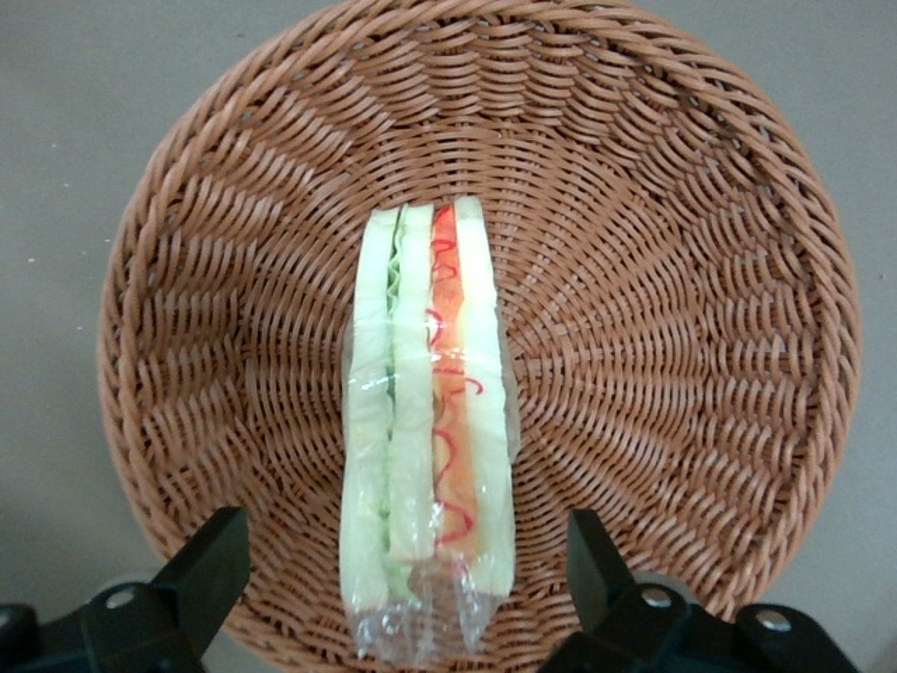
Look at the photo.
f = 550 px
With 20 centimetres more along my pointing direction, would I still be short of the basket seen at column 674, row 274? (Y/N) N
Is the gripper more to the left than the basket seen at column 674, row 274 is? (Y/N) Y
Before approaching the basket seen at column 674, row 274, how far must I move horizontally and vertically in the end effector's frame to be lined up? right by 11.3 centimetres, up by 6.9 centimetres
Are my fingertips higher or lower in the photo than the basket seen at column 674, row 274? lower
